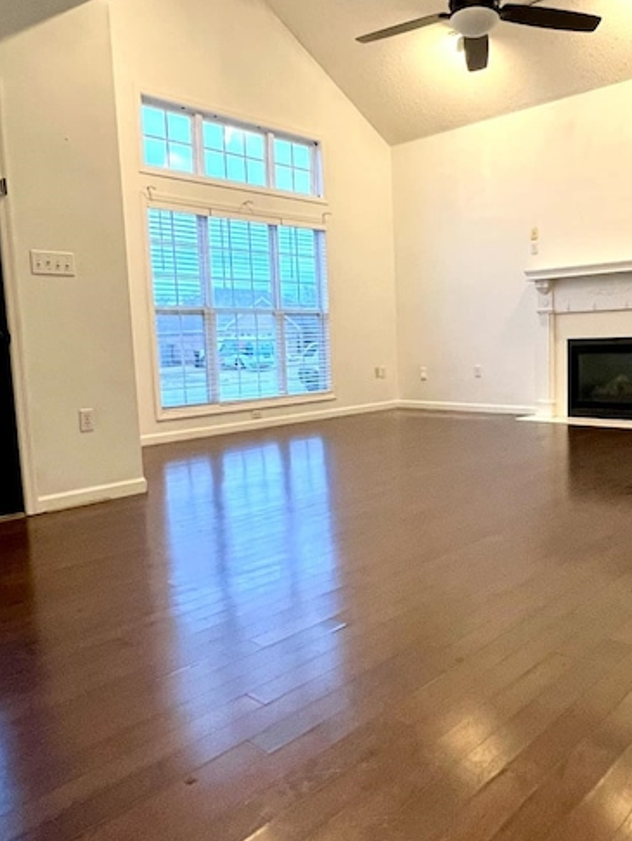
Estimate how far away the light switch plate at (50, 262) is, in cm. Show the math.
Opposite edges: (29, 262), (74, 265)
Actual size: about 23.3 cm
Apparent size = sqrt((74 - 29)^2 + (265 - 262)^2) = 45 px
Focal length: about 650 px
Depth = focal length * actual size / apparent size = 650 * 23.3 / 45 = 336.6 cm
